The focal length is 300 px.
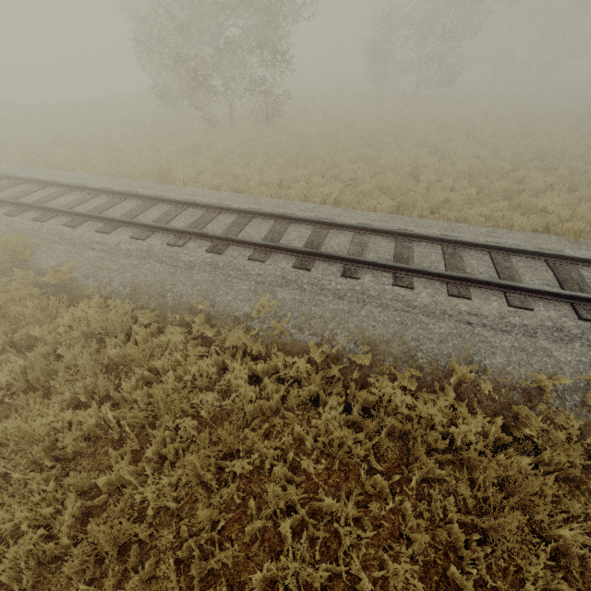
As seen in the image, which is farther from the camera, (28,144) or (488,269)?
(28,144)

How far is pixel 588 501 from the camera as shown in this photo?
3.87m

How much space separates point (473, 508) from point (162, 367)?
5057 mm

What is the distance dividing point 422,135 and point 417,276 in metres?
14.5

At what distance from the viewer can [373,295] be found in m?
5.98

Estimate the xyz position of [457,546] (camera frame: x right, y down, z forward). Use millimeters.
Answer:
(1914, 2961, 3490)

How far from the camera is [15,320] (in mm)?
5777

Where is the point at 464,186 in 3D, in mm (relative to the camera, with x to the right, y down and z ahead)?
(6367, -4099, 11164)

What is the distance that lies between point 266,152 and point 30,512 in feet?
49.7

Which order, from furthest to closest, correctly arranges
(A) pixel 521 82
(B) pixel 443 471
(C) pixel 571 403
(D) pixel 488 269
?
(A) pixel 521 82, (D) pixel 488 269, (C) pixel 571 403, (B) pixel 443 471

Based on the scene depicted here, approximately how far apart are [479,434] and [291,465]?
2.87 meters

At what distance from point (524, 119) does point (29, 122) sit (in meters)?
32.0

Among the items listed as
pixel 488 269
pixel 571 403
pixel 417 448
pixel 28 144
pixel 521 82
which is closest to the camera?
pixel 417 448

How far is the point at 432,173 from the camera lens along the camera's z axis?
12359mm

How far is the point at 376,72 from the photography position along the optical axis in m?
24.9

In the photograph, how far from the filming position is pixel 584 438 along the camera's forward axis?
4355 millimetres

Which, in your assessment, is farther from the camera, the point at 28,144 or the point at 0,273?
the point at 28,144

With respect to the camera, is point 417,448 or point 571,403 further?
point 571,403

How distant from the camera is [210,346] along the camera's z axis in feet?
18.7

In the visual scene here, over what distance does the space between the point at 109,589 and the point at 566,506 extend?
5.43 m

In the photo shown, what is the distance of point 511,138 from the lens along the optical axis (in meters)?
16.6

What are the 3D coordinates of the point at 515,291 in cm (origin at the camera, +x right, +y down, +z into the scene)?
(439, -8, 589)
